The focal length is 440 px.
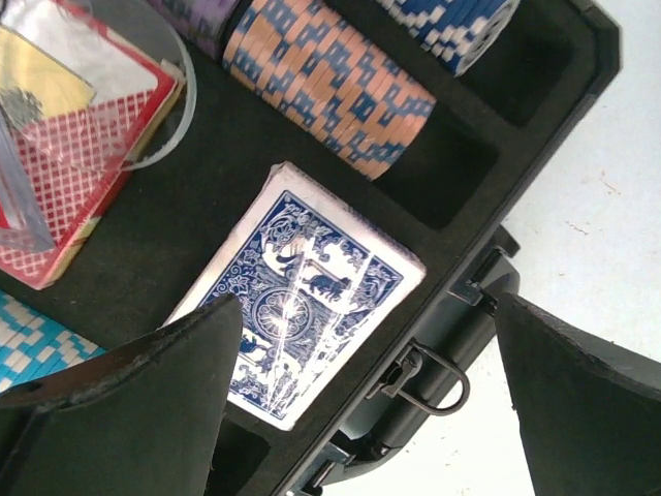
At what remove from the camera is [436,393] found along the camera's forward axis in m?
0.225

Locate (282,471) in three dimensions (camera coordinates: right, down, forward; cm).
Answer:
(-2.1, 9.8, 19.6)

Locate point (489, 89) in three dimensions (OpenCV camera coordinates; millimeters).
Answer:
(68, -68, 184)

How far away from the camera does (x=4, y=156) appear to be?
15.1 centimetres

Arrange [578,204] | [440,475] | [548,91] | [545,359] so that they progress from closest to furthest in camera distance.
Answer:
[545,359] → [548,91] → [578,204] → [440,475]

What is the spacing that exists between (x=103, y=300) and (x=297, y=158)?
0.301 feet

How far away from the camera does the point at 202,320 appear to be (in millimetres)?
120

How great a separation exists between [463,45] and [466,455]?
227mm

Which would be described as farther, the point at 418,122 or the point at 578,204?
the point at 578,204

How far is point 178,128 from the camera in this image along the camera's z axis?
0.501 feet

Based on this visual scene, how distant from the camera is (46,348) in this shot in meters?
0.170

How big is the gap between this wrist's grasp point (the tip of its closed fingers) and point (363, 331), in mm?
34

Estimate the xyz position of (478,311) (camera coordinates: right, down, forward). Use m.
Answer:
(0.075, 0.032, 0.219)

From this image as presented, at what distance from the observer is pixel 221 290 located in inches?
6.75

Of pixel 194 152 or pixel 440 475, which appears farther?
pixel 440 475

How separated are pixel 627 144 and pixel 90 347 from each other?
27.3cm

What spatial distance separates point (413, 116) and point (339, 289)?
70 millimetres

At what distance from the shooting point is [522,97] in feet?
0.578

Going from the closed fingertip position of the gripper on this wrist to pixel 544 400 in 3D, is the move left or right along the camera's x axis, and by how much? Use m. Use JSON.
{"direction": "right", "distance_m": 0.039}

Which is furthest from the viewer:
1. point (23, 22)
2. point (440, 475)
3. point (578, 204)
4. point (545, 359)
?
point (440, 475)

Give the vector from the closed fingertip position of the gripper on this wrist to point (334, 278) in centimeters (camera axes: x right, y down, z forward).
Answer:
(-1.1, -0.7, 2.3)

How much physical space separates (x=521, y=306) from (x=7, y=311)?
0.583ft

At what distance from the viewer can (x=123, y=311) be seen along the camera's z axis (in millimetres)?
178

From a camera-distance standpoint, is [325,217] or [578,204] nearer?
[325,217]

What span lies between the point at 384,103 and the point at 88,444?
0.124 metres

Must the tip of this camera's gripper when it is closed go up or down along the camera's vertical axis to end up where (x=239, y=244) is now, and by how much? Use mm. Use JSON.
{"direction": "up", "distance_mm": 20}

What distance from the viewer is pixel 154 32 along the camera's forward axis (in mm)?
147
